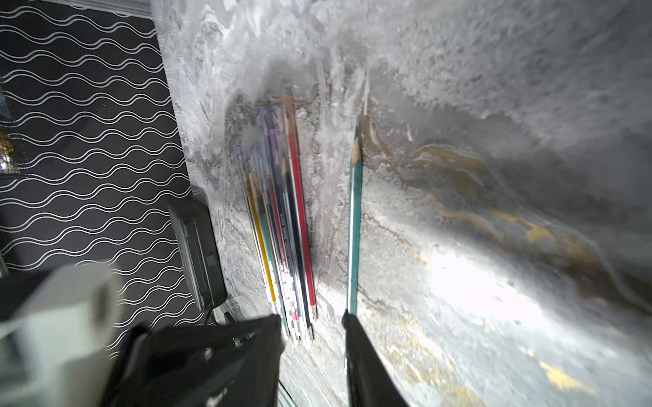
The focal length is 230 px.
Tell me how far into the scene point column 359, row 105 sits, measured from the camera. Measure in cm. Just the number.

13

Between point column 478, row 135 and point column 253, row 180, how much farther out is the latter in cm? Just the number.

17

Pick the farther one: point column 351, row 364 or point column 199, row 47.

point column 199, row 47

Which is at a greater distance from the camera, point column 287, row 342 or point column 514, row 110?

point column 287, row 342

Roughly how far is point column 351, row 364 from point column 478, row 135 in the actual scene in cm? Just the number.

9

